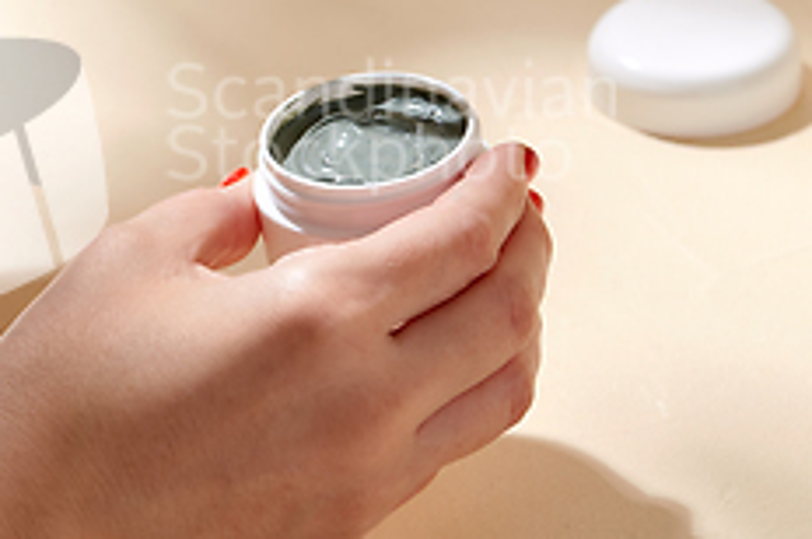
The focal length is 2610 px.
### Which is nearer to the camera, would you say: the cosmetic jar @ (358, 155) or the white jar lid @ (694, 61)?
Looks like the cosmetic jar.

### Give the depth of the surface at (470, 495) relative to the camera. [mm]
588 mm or so.

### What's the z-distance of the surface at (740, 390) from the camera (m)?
It's roughly 0.607 m from the lens.

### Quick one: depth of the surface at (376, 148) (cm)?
57.3 cm.

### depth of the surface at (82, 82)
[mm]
I'd say 735 mm.

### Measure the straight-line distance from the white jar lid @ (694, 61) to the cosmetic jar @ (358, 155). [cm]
The distance is about 14.4 cm.

